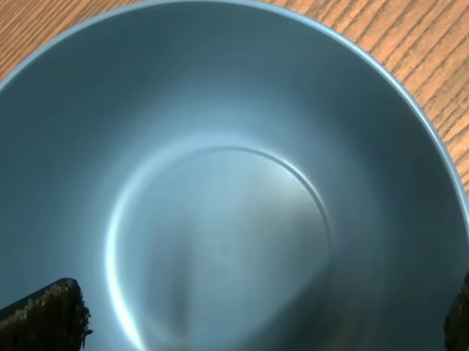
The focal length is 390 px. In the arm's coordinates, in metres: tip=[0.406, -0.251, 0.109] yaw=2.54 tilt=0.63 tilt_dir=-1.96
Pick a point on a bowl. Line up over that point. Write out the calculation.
Bowl: pixel (199, 164)
Going straight down, the gripper lands at: (299, 268)
Offset right in the picture ≈ -0.046 m
Offset up in the picture ≈ 0.047 m
Picture right, in the arm's axes = (cos(yaw), sin(yaw)) = (cos(2.54), sin(2.54)) = (-0.824, 0.566)
Picture up, in the arm's axes = (-sin(yaw), cos(yaw)) = (-0.566, -0.824)
Move = offset right × picture right + offset up × picture up = -0.046 × (-0.824, 0.566) + 0.047 × (-0.566, -0.824) = (0.011, -0.065) m
Target = tip + move = (0.406, -0.251) + (0.011, -0.065) = (0.417, -0.316) m
Distance to move = √(0.011² + (-0.065)²) = 0.066 m
Lined up before the move (within 0.02 m)? 0.066 ≥ 0.02, so no
